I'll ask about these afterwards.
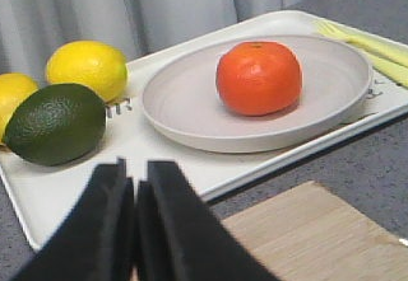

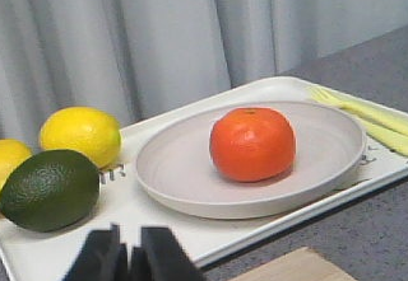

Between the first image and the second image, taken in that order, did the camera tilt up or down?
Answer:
up
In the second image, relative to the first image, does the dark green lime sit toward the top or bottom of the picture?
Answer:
bottom
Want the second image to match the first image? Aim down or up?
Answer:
down
